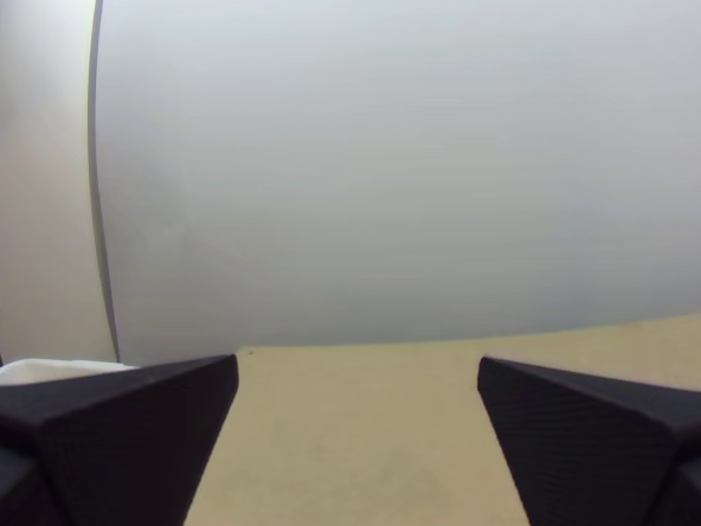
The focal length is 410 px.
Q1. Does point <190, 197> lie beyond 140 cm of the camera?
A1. Nope.

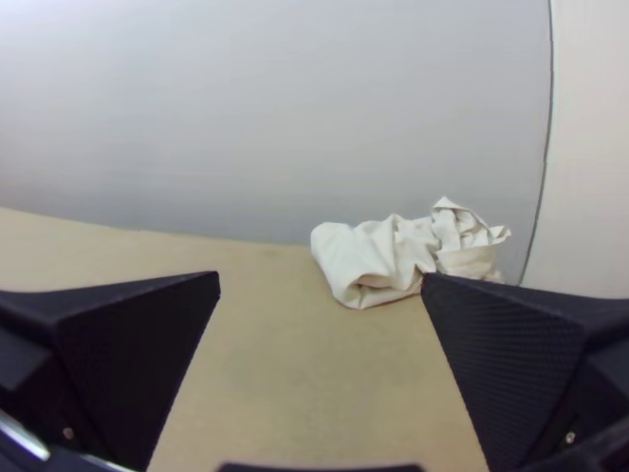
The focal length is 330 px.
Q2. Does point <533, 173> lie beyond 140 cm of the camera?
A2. Nope.

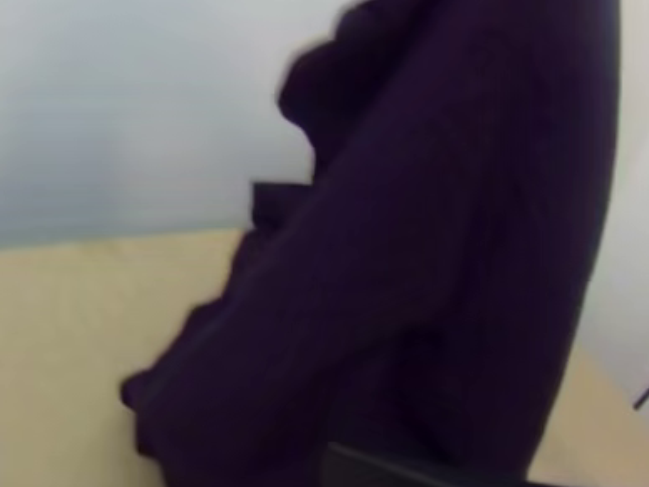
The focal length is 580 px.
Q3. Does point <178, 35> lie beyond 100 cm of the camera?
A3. Nope.

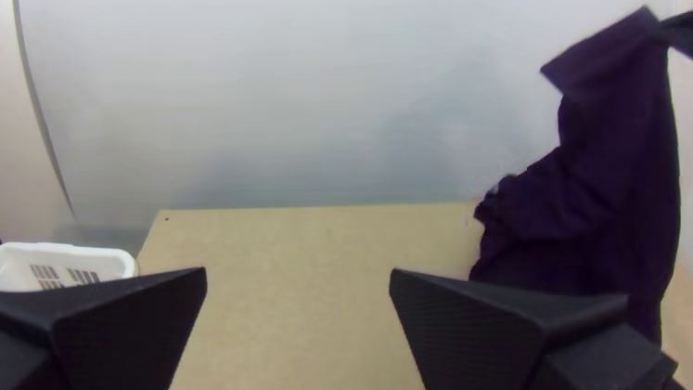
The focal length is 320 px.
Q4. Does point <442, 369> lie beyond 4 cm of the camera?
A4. Yep.

